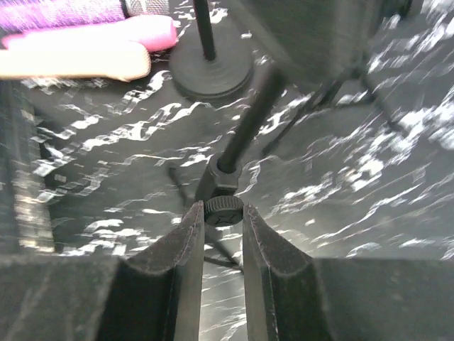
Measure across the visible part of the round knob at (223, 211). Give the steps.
Real size ~ 1.7 cm
Endpoints: (223, 195), (223, 226)
Size in the image = 226 - 195 = 31 px
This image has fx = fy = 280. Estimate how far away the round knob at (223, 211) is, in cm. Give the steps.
Distance from the camera = focal length * real size / size in the image = 280 * 1.7 / 31 = 15.4 cm
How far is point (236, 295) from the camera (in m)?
0.290
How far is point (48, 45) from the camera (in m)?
0.372
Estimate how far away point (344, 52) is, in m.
0.075
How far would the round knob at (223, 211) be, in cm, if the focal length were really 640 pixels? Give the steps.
Distance from the camera = focal length * real size / size in the image = 640 * 1.7 / 31 = 35.1 cm
